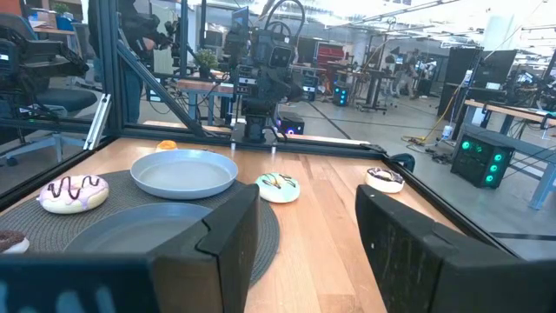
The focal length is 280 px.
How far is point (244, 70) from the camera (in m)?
0.545
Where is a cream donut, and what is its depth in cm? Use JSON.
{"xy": [74, 194], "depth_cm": 38.9}
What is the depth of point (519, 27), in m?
3.771
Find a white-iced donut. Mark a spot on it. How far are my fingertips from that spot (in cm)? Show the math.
Where the fingertips would meet: pixel (305, 204), depth ≈ 10.9 cm
White-iced donut: pixel (383, 179), depth ≈ 59.7 cm
Forward = object depth - fingertip depth = 59.7 - 10.9 = 48.8 cm
Right of the fingertips ≈ 21.3 cm
Down from the fingertips ≈ 3.0 cm
Total distance = sqrt(forward^2 + right^2 + down^2) = sqrt(48.8^2 + 21.3^2 + 3.0^2) = 53.3 cm
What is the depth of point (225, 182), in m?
0.522
